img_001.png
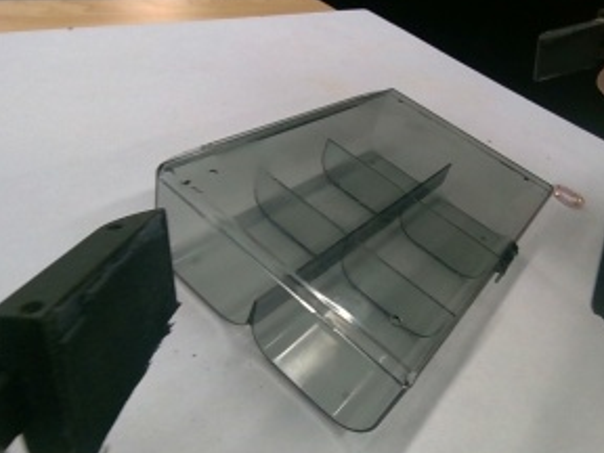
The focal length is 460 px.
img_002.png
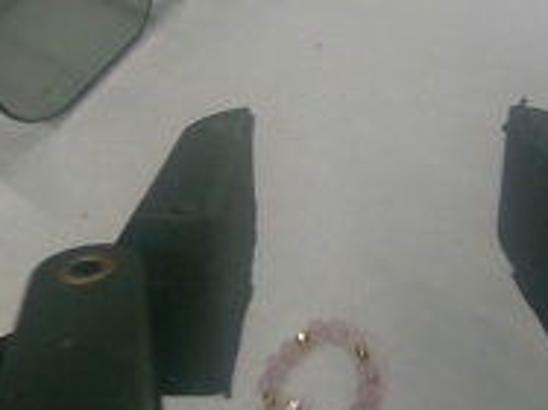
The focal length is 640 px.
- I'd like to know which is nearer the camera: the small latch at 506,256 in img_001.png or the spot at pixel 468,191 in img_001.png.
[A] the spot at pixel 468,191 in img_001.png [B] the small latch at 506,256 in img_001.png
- [B] the small latch at 506,256 in img_001.png
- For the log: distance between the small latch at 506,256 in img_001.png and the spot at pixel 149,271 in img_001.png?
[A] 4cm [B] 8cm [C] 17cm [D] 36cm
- [C] 17cm
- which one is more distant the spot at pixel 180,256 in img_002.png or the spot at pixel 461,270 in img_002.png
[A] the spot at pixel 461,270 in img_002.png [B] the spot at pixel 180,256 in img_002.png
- [A] the spot at pixel 461,270 in img_002.png
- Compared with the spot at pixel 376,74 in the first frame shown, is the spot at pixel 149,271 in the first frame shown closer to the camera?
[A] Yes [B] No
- [A] Yes
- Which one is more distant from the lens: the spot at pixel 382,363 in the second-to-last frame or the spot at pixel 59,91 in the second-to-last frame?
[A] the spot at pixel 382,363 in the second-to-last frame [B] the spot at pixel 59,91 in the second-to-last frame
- [B] the spot at pixel 59,91 in the second-to-last frame
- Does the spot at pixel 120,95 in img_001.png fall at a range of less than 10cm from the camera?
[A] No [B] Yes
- [A] No
